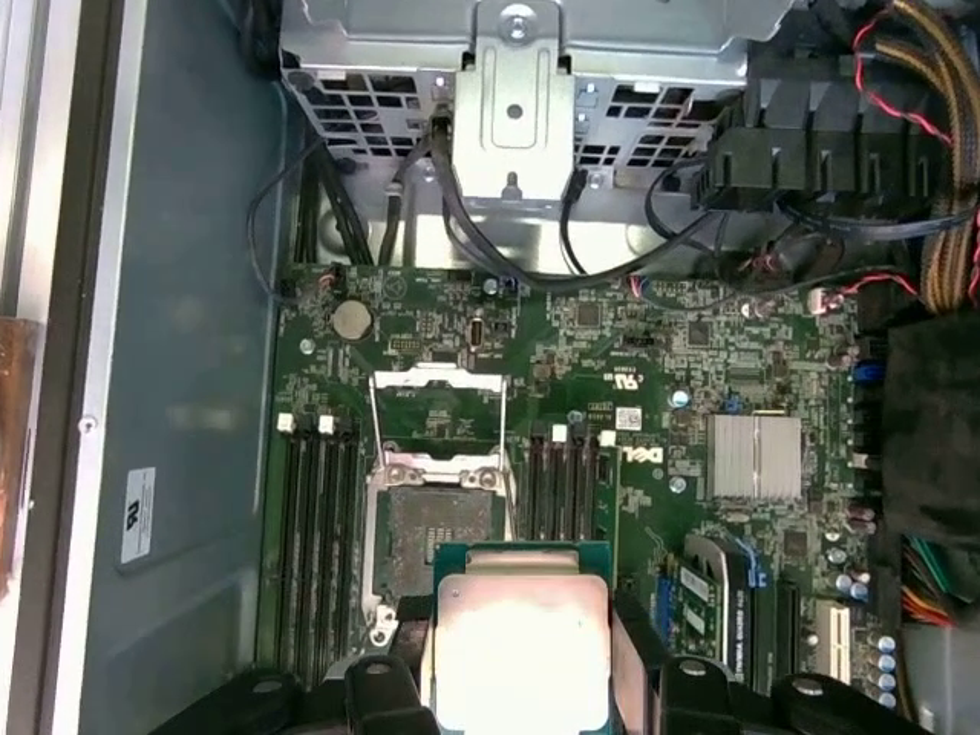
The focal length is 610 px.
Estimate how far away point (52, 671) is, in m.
0.160
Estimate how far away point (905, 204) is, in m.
0.251
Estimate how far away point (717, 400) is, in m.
0.314
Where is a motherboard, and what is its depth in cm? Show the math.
Pixel: (454, 406)
Opposite edges: (267, 473), (854, 492)
Size in the image = √((854 - 267)² + (492 - 473)²) = 587 px
Real size ≈ 30.2 cm
Depth = focal length · real size / size in the image = 610 · 30.2 / 587 = 31.4 cm
